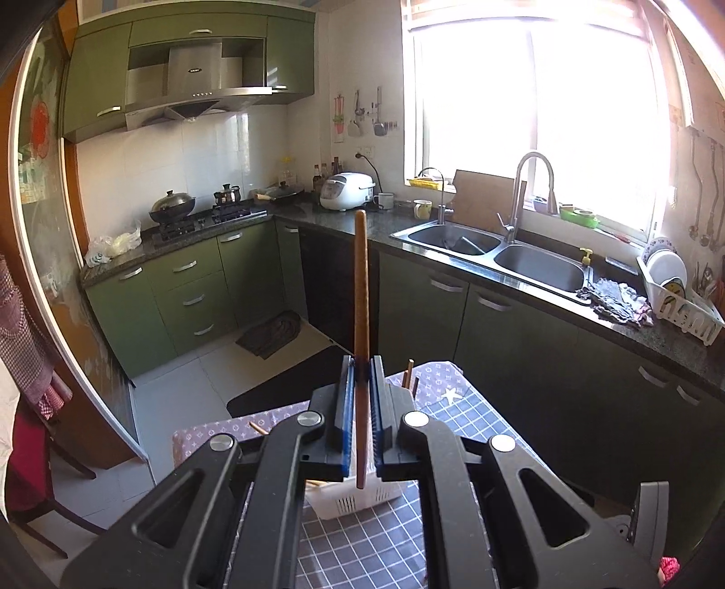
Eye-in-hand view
Question: Point to the steel range hood. If something is missing from the image, reply "NOT_FOUND".
Answer: x=199, y=86

Question: nearer the camera? the surface at x=337, y=119 or the double steel sink
If something is missing from the image, reply "NOT_FOUND".
Answer: the double steel sink

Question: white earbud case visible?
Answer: no

